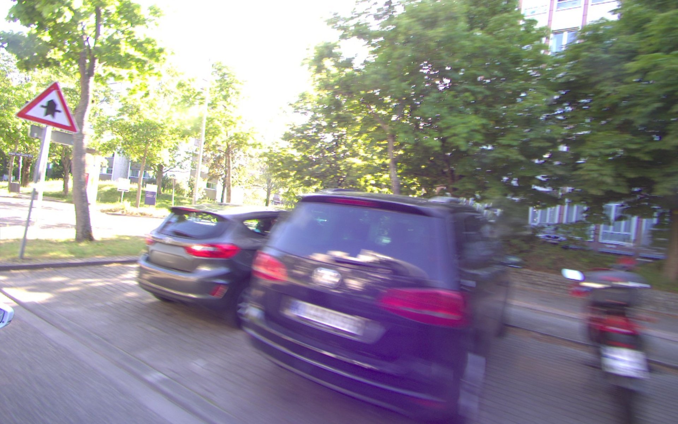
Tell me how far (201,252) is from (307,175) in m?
10.8

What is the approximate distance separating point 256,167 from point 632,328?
149 feet

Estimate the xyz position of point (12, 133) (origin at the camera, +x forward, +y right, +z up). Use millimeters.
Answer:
(22646, -21322, 5536)

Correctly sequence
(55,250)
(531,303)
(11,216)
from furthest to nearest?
(11,216) → (531,303) → (55,250)

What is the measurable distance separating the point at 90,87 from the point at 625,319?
10.6 meters

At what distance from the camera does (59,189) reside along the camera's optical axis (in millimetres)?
35387

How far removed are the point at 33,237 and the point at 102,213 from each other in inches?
661

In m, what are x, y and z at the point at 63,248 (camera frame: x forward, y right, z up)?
(7.22, -5.74, -0.54)

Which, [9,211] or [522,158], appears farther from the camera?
[9,211]

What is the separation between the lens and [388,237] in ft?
7.93

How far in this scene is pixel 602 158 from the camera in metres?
8.32

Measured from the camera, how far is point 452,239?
2.35 meters

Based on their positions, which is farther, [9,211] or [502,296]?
[9,211]

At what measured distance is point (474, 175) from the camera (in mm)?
11030

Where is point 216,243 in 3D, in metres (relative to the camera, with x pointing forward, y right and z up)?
(4.03, -1.43, -0.24)

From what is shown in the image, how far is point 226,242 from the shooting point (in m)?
4.10

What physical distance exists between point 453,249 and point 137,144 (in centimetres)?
2485

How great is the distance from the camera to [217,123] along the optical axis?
665 inches

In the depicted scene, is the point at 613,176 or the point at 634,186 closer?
the point at 613,176

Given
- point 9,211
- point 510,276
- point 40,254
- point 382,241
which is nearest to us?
point 382,241

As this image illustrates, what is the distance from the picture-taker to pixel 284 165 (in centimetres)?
1630

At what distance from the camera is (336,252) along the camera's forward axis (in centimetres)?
240

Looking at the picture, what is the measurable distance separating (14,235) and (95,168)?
2079 cm
